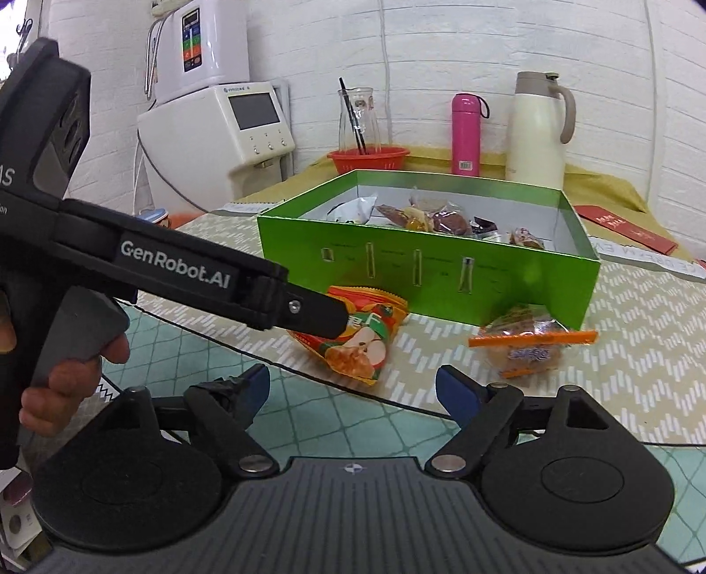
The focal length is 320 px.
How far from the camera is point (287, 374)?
0.682ft

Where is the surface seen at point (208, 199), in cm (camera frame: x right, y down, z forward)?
(-38.9, -23.5, 80.0)

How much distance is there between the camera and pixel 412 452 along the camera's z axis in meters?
0.152

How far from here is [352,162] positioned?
2.123 ft

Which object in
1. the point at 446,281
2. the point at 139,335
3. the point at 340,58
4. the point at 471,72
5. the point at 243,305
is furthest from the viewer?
the point at 340,58

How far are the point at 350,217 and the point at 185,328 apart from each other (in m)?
0.187

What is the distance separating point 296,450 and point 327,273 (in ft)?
0.502

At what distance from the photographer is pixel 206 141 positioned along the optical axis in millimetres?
704

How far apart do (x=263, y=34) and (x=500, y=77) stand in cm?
67.0

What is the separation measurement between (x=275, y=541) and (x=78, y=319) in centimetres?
11.7

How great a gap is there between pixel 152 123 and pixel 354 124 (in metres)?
0.620

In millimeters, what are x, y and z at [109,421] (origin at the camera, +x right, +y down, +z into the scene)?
(-64, 35, 63)

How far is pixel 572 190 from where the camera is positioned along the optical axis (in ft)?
1.947

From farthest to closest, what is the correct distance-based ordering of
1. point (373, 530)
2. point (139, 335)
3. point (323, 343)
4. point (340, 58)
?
1. point (340, 58)
2. point (139, 335)
3. point (323, 343)
4. point (373, 530)

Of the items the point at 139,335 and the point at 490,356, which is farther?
the point at 139,335

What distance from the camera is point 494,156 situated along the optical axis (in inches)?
26.08

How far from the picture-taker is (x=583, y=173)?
1.891 feet

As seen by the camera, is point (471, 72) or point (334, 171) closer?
point (471, 72)

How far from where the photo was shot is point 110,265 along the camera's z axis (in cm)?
7.7

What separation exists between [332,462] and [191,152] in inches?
35.26

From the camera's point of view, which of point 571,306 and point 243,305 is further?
point 571,306

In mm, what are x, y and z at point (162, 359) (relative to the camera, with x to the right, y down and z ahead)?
(-151, 56, 223)

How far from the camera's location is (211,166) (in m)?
0.739
